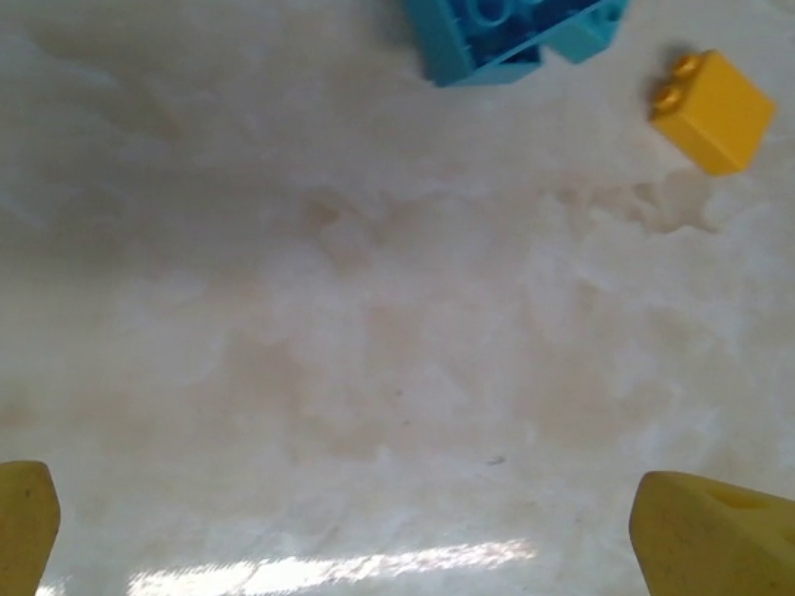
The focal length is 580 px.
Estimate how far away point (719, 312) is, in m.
0.24
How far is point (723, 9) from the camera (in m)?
0.24
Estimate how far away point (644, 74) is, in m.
0.23
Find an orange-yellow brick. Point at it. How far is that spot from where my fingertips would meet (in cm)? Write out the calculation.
Where the fingertips would meet: pixel (345, 495), depth: about 9.4 cm
Orange-yellow brick: pixel (711, 111), depth: about 21.8 cm
Ahead = object depth - fingertip depth = 21.8 - 9.4 = 12.4 cm
Right of the fingertips: about 14.1 cm
Down from the fingertips: about -10.0 cm
Straight-line distance = sqrt(ahead^2 + right^2 + down^2) = sqrt(12.4^2 + 14.1^2 + (-10.0)^2) = 21.3 cm
